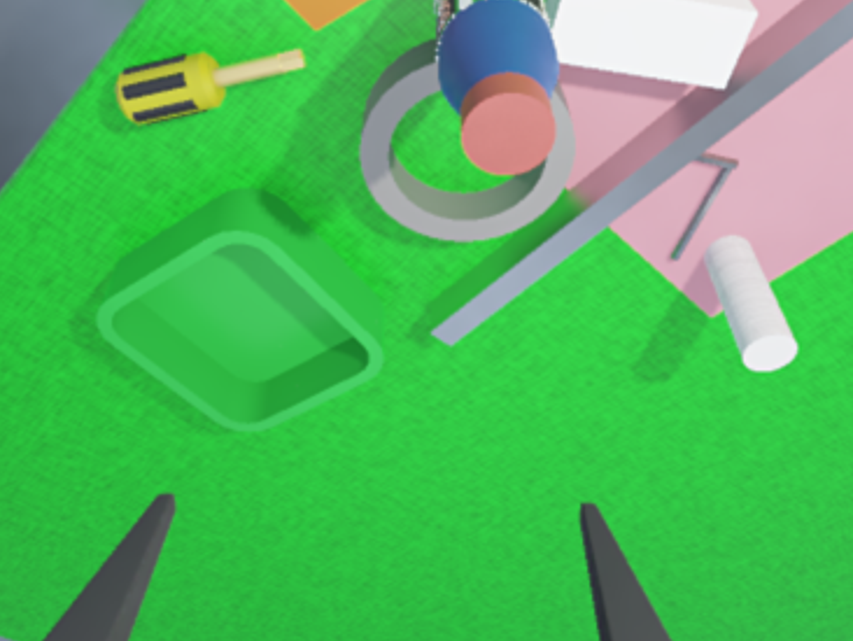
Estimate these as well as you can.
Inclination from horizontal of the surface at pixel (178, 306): 0°
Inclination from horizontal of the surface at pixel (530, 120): 0°
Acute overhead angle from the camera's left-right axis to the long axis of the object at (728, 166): 75°
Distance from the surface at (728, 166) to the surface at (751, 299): 3 inches
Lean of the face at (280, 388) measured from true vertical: 1°
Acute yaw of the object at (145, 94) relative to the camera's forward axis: 77°
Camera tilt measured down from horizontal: 46°
